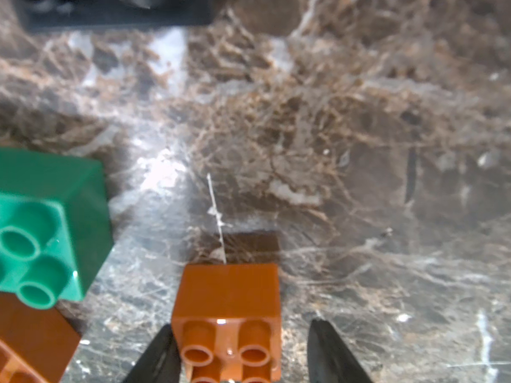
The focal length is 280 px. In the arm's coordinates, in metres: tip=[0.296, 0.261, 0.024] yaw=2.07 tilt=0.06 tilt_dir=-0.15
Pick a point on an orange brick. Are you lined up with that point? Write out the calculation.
Orange brick: pixel (228, 292)
Going straight down, the gripper lands at: (248, 337)
Error right in the image ≈ -0.007 m
Error up in the image ≈ 0.017 m
Image right, in the arm's axes = (cos(yaw), sin(yaw)) = (cos(2.07), sin(2.07)) = (-0.479, 0.878)
Image up, in the arm's axes = (-sin(yaw), cos(yaw)) = (-0.878, -0.479)
Move = error right × image right + error up × image up = -0.007 × (-0.479, 0.878) + 0.017 × (-0.878, -0.479) = (-0.012, -0.014) m
Goal = tip + move = (0.296, 0.261) + (-0.012, -0.014) = (0.284, 0.247) m
Distance to move = √((-0.012)² + (-0.014)²) = 0.018 m
Lined up (within 0.02 m)? 0.018 < 0.02, so yes
